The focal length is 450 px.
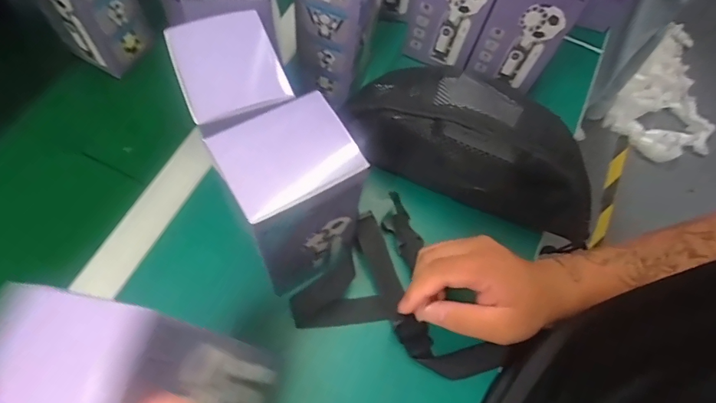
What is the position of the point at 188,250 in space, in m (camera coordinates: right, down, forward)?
(-0.143, 0.041, 0.377)

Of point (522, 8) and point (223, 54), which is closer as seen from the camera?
point (223, 54)

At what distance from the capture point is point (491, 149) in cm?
40.4

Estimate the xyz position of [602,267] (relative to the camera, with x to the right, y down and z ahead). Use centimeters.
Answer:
(22.0, 6.0, 40.1)

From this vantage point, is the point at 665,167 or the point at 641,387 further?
the point at 665,167

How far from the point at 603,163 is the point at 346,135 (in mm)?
1350

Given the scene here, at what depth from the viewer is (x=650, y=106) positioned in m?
1.45

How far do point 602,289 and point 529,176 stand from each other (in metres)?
0.12

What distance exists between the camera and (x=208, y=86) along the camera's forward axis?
0.933 feet

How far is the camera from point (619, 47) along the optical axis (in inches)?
35.01

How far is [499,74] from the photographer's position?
1.711 ft

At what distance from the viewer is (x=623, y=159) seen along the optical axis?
136.3 centimetres

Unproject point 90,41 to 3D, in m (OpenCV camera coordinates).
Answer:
(-0.283, -0.170, 0.472)

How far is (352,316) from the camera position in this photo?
1.383 ft

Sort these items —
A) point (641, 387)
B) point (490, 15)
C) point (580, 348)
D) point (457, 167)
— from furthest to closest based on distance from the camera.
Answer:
point (490, 15), point (457, 167), point (580, 348), point (641, 387)

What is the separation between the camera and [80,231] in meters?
0.78

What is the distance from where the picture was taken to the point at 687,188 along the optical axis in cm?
140.1

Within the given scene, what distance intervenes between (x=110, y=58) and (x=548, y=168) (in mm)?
469

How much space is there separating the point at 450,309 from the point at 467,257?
45mm

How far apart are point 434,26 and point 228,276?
34.7 centimetres

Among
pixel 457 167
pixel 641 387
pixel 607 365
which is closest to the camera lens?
pixel 641 387

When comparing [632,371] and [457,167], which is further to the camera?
[457,167]

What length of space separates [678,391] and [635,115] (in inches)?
57.41
